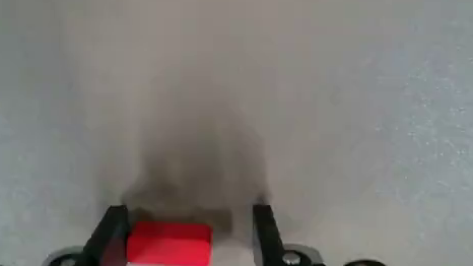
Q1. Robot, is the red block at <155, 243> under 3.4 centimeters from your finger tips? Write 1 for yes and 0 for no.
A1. 1

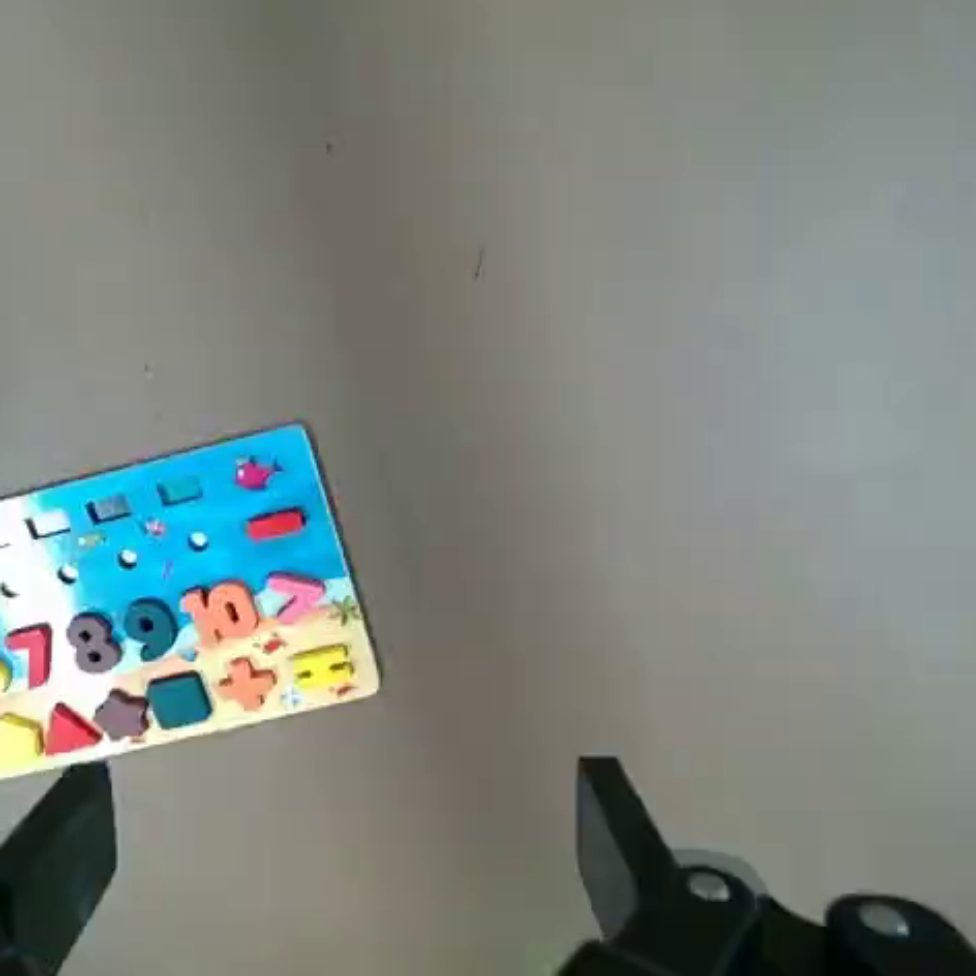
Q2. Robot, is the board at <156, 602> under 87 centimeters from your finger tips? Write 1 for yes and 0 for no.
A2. 1

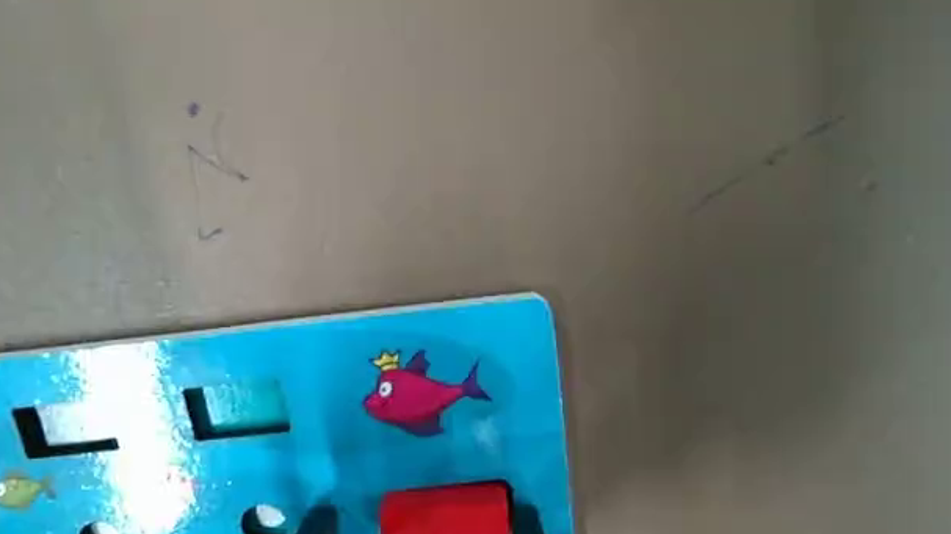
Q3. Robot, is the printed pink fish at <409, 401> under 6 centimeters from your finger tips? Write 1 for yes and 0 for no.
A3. 1

